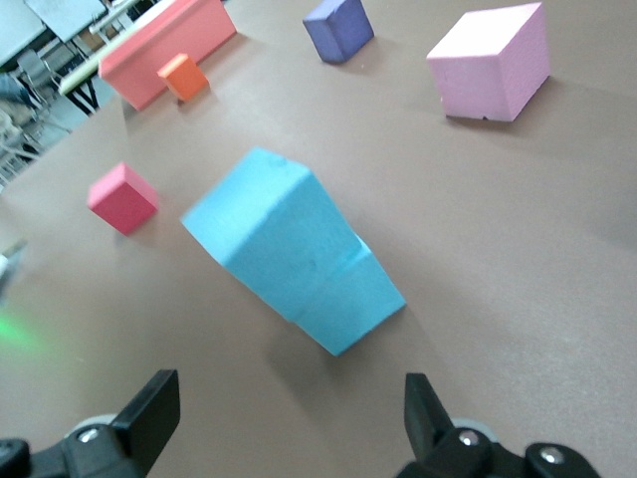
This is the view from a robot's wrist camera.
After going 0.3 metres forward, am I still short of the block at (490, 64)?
No.
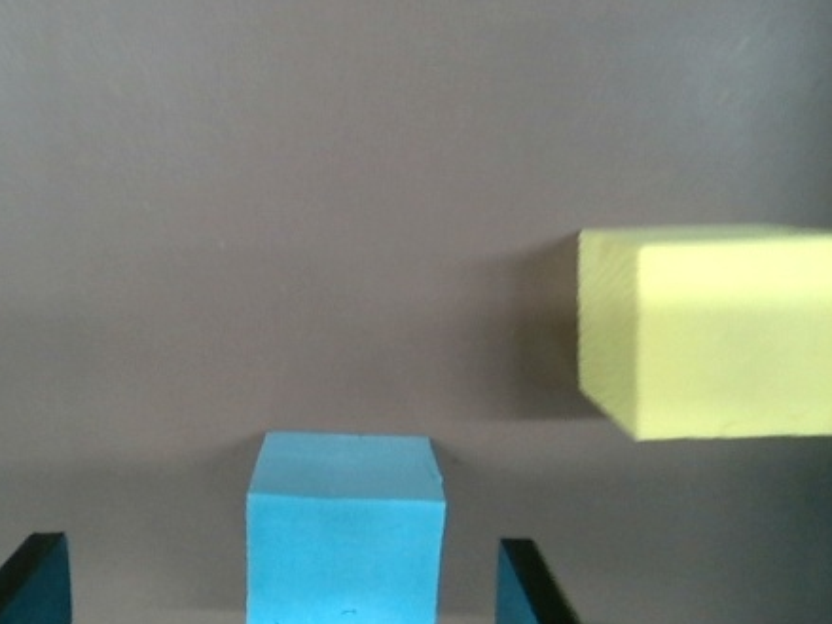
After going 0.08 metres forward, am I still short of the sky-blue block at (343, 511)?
No.
